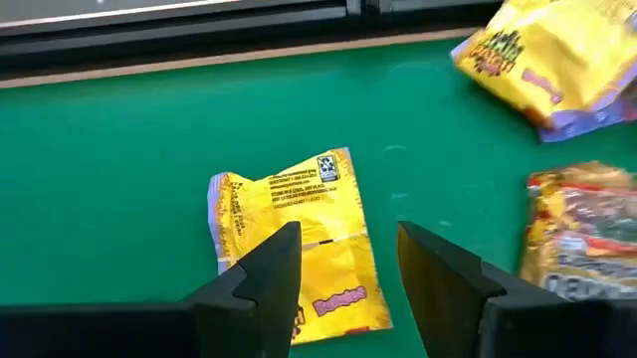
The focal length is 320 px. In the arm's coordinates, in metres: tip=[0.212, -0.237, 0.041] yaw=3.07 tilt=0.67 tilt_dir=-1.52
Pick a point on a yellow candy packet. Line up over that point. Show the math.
Yellow candy packet: pixel (309, 194)
Where the gripper would land: (356, 247)
Error right in the image ≈ -0.023 m
Error up in the image ≈ 0.026 m
Image right, in the arm's axes = (cos(yaw), sin(yaw)) = (cos(3.07), sin(3.07)) = (-0.997, 0.072)
Image up, in the arm's axes = (-sin(yaw), cos(yaw)) = (-0.072, -0.997)
Move = error right × image right + error up × image up = -0.023 × (-0.997, 0.072) + 0.026 × (-0.072, -0.997) = (0.021, -0.028) m
New position = tip + move = (0.212, -0.237) + (0.021, -0.028) = (0.233, -0.265) m
Length of the move = √(0.021² + (-0.028)²) = 0.035 m
Lined up before the move (within 0.02 m)? 0.035 ≥ 0.02, so no
